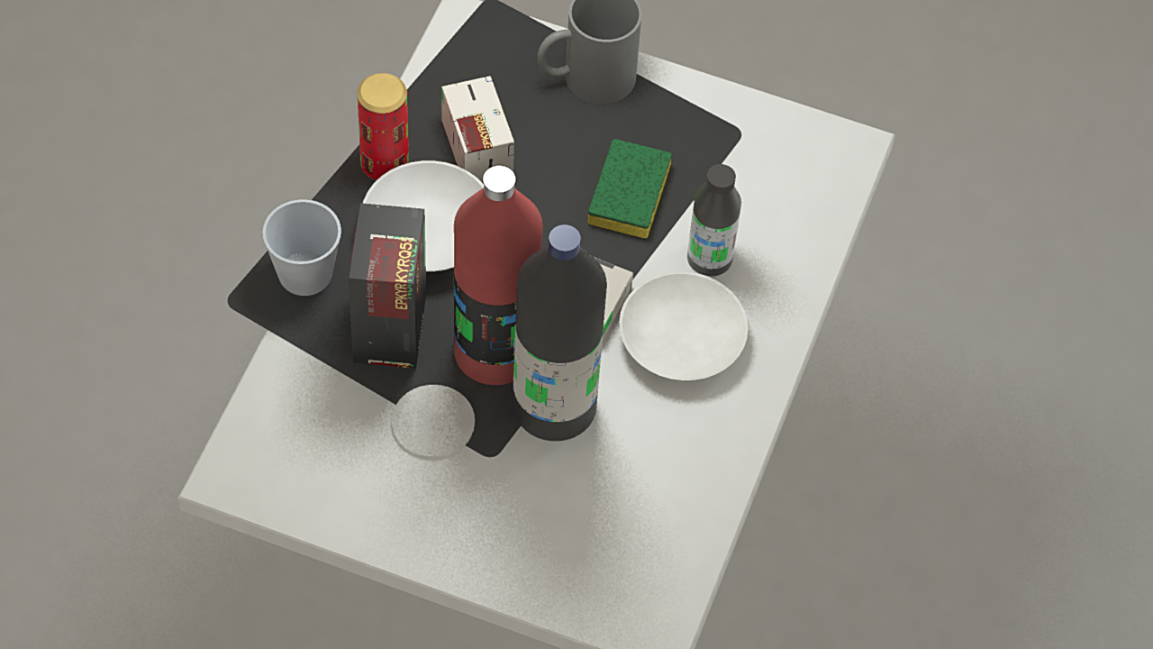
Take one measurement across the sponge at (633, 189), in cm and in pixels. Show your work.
Real span ≈ 7.0 cm
Opposite edges: (599, 178), (659, 198)
Span in pixels = √((659 - 599)² + (198 - 178)²) = 63 px
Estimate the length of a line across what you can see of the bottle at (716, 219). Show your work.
Real span ≈ 4.9 cm
Opposite edges: (691, 216), (738, 223)
Span in pixels = √((738 - 691)² + (223 - 216)²) = 48 px
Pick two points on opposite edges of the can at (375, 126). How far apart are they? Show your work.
Real span ≈ 5.2 cm
Opposite edges: (358, 127), (407, 125)
Span in pixels = √((407 - 358)² + (127 - 125)²) = 49 px
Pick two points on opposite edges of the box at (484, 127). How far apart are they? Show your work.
Real span ≈ 6.5 cm
Opposite edges: (449, 139), (505, 120)
Span in pixels = √((505 - 449)² + (139 - 120)²) = 59 px
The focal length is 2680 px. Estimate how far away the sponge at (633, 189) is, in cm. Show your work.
Distance = focal length × real span / span in pixels = 2680 × 7.0 / 63 = 297.8 cm
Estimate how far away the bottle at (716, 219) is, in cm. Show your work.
Distance = focal length × real span / span in pixels = 2680 × 4.9 / 48 = 273.6 cm
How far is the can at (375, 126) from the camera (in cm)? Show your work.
Distance = focal length × real span / span in pixels = 2680 × 5.2 / 49 = 284.4 cm
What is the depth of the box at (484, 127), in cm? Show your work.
Distance = focal length × real span / span in pixels = 2680 × 6.5 / 59 = 295.3 cm
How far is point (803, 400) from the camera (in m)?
3.67
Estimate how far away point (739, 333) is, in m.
2.85
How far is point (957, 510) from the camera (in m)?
3.58
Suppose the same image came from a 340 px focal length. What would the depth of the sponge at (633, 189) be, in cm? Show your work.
Distance = focal length × real span / span in pixels = 340 × 7.0 / 63 = 37.8 cm
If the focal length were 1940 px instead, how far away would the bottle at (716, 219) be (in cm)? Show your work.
Distance = focal length × real span / span in pixels = 1940 × 4.9 / 48 = 198.0 cm
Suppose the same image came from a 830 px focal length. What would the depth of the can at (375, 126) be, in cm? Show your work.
Distance = focal length × real span / span in pixels = 830 × 5.2 / 49 = 88.1 cm
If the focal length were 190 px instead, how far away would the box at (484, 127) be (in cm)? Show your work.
Distance = focal length × real span / span in pixels = 190 × 6.5 / 59 = 20.9 cm
